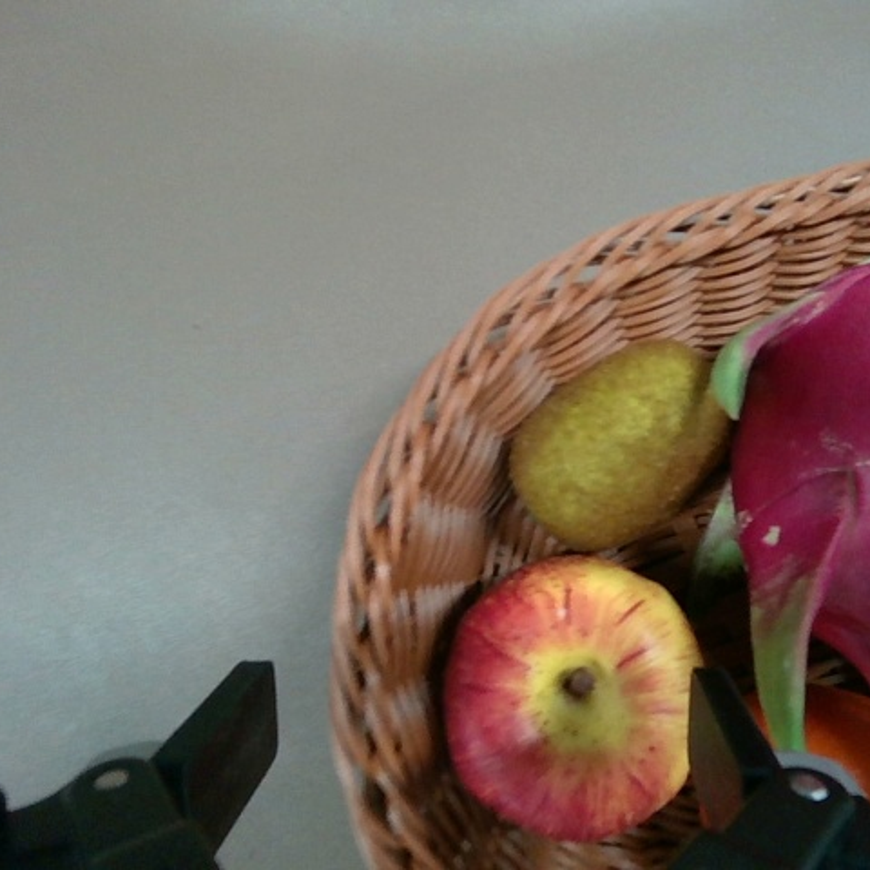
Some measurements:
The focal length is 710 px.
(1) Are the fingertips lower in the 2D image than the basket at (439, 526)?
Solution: Yes
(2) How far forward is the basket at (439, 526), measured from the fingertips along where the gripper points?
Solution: About 34 mm
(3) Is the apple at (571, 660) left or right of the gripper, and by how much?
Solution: Right: 21 mm
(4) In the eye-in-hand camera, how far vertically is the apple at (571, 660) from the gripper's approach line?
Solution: Up: 9 mm
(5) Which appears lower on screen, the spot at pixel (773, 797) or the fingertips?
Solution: The spot at pixel (773, 797)
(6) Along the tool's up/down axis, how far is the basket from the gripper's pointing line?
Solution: Up: 36 mm
